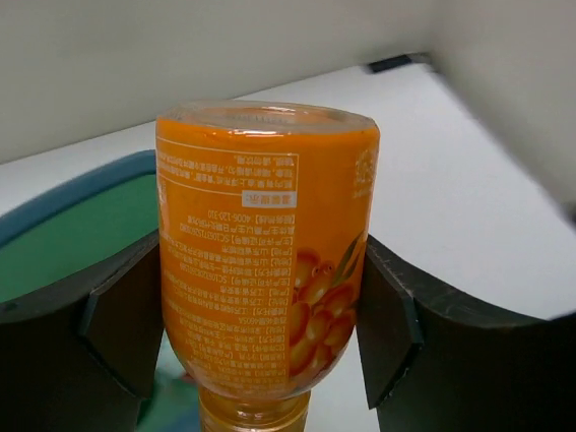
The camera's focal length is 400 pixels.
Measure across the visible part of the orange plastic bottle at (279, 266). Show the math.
Physical size ≈ 5.8 cm
Edges: (161, 266), (363, 266)
Apparent size = 363 − 161 = 202 px
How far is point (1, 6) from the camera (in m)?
0.481
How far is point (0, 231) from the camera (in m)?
0.301
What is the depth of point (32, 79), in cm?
57.1
